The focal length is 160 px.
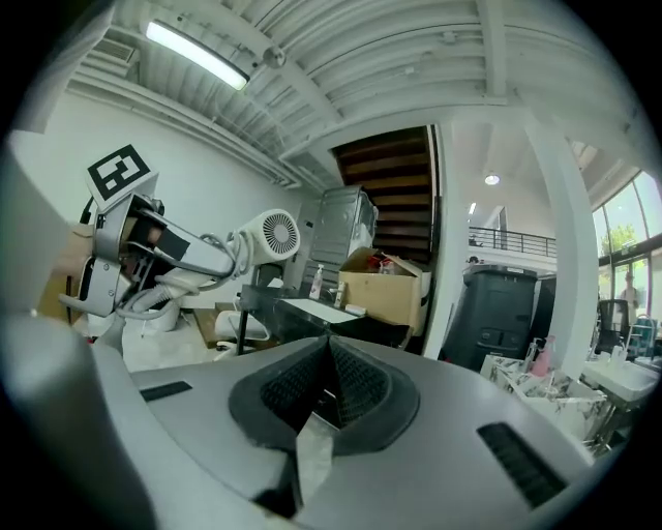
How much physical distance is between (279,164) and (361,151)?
1361 millimetres

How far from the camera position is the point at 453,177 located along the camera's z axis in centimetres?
93.8

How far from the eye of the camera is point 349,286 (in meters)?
1.068

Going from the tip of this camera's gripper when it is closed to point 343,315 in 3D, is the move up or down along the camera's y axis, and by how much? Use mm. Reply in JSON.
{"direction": "down", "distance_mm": 259}

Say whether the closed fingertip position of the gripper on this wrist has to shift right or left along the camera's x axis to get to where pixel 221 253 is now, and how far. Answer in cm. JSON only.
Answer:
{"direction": "left", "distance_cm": 10.4}

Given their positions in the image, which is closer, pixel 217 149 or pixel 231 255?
pixel 231 255

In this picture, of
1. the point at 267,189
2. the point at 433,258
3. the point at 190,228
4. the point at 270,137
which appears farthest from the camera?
the point at 267,189

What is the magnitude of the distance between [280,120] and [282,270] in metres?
2.465

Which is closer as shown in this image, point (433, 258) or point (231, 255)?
point (231, 255)

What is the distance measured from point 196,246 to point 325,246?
4.817 ft

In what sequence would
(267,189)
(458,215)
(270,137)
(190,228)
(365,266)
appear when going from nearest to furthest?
(458,215)
(365,266)
(190,228)
(270,137)
(267,189)

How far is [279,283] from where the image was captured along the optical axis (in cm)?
145.9

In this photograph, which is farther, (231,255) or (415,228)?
(415,228)

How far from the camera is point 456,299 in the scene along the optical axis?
1.039 metres

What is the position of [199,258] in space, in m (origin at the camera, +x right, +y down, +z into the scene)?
(-0.123, -0.003, 0.121)

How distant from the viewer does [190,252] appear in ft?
0.375

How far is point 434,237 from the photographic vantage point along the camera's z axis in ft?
7.024

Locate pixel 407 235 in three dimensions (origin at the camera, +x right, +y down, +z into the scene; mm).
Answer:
(1231, -420, 2352)

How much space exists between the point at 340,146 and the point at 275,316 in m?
2.266

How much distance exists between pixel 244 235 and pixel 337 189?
161.6cm

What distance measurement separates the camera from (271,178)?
100.36 inches

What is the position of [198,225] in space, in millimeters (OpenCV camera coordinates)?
(-1842, -506, 1758)

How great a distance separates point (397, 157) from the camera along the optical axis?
1669 mm

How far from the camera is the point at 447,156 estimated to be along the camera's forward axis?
975mm

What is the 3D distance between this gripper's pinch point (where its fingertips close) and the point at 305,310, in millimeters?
727

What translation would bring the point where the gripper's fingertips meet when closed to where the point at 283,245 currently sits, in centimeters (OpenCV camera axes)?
(-5.6, -7.4, 10.0)

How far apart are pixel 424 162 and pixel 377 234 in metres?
1.398
